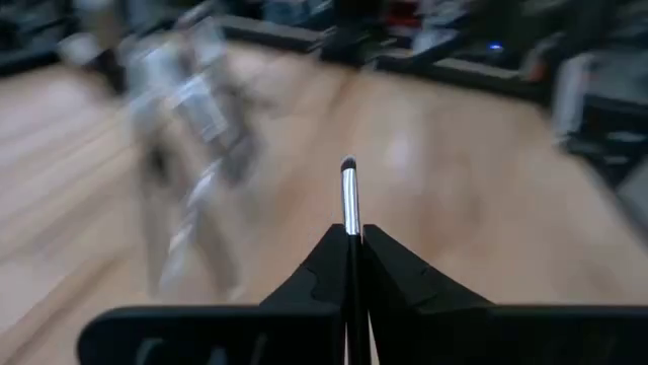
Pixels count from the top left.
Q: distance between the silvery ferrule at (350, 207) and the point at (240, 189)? 19.5 centimeters
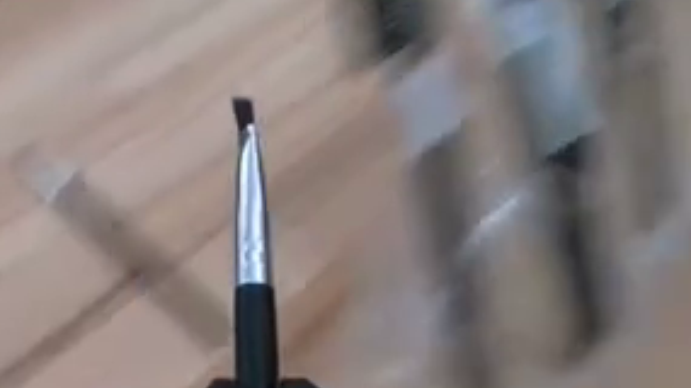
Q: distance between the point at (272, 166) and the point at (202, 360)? 10.0 centimeters
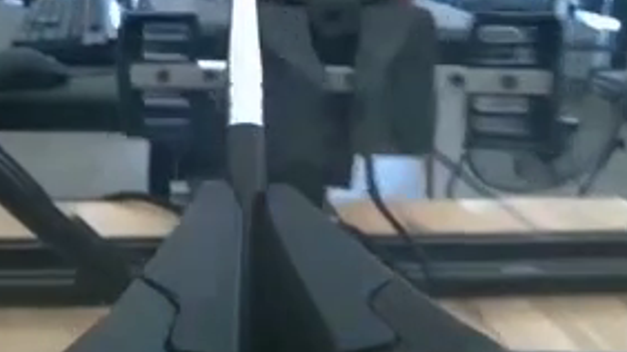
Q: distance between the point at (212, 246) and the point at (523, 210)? 68.2 centimeters
